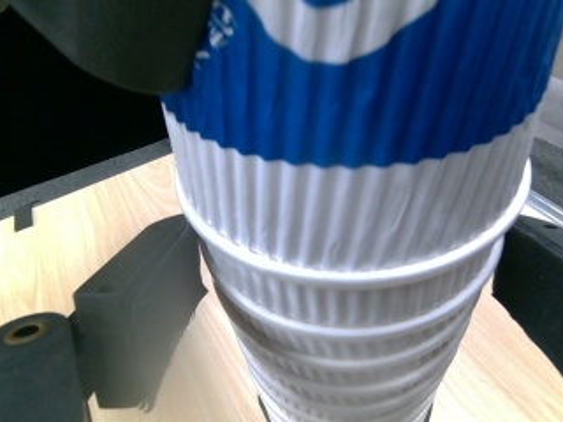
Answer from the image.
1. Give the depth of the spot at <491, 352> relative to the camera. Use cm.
32.3 cm
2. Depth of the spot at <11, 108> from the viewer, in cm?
122.8 cm
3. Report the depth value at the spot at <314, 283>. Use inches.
2.5 in
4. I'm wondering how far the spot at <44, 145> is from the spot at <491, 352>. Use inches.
57.1 in
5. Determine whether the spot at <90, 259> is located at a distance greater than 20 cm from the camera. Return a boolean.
true
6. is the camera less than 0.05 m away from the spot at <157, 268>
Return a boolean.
false
